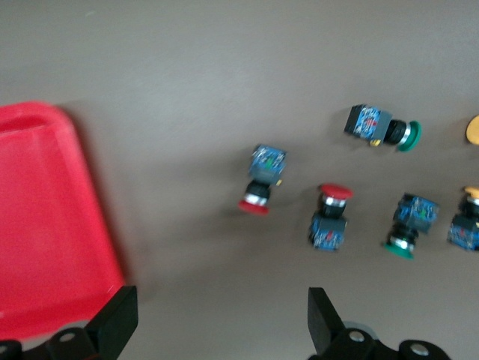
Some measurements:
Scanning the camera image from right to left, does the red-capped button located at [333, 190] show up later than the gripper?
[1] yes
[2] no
[2] no
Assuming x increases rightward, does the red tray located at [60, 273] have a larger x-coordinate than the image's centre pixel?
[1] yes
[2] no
[2] no
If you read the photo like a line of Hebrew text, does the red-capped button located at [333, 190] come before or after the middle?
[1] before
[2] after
[1] before
